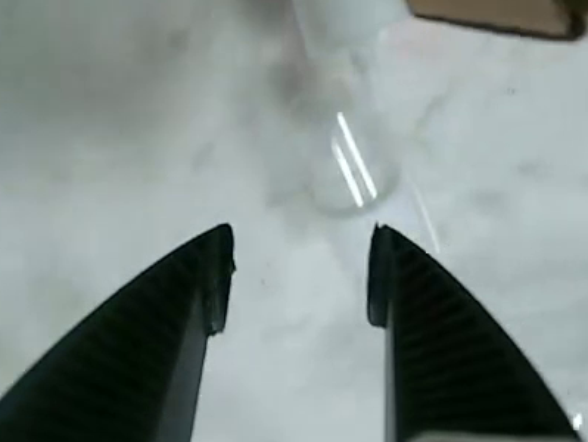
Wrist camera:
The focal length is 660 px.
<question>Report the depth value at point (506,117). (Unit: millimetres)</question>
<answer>around 202 millimetres</answer>
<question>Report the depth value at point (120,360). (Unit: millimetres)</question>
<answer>around 101 millimetres</answer>
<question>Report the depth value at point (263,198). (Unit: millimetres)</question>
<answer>around 188 millimetres</answer>
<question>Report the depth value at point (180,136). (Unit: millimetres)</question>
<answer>around 174 millimetres</answer>
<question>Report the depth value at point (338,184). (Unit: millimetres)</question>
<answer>around 192 millimetres</answer>
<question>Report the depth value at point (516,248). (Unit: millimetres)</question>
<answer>around 222 millimetres</answer>
